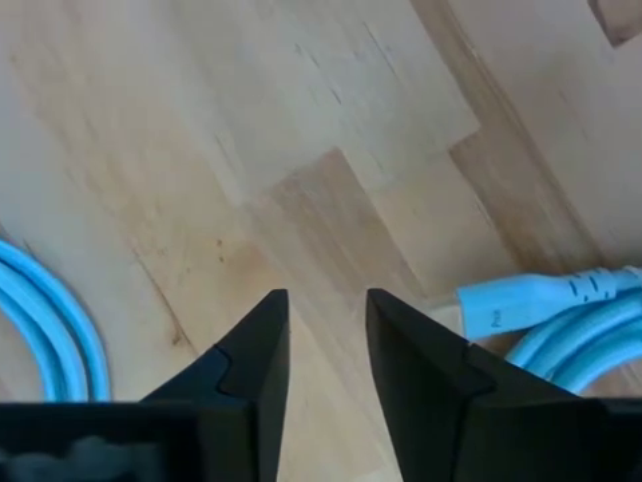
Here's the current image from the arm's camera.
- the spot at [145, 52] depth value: 6.0 in.
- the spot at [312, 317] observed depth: 6.3 in.
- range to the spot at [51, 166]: 6.4 in.
